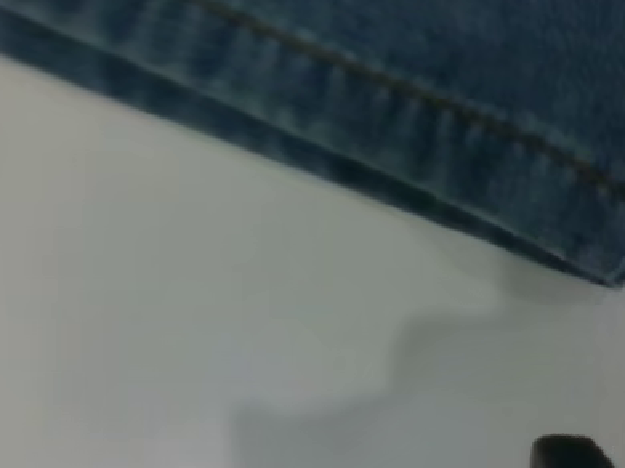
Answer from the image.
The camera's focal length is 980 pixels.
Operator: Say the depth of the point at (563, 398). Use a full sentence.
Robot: Measured from the camera, the point at (563, 398) is 200 millimetres away.
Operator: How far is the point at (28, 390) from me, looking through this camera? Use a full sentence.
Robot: The distance from the camera to the point at (28, 390) is 211 millimetres.
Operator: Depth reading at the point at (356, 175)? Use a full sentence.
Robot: The distance from the camera to the point at (356, 175) is 197 millimetres.
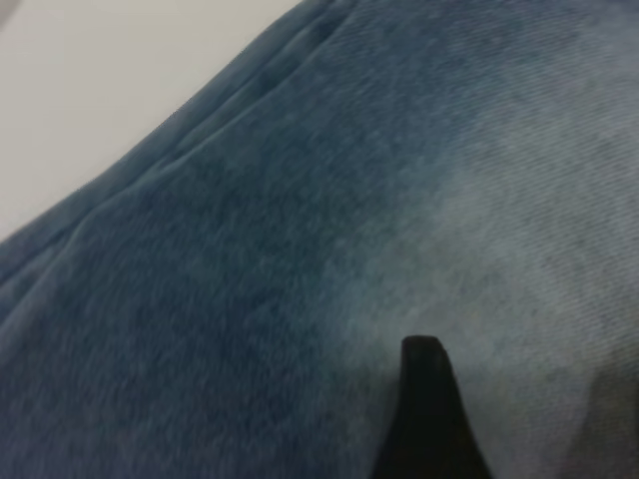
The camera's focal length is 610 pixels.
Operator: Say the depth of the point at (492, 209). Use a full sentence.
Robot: Measured from the camera, the point at (492, 209) is 134 millimetres away.
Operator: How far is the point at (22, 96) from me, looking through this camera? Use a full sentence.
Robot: The distance from the camera to the point at (22, 96) is 183 millimetres.
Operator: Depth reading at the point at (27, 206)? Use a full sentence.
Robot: The distance from the camera to the point at (27, 206) is 171 millimetres.
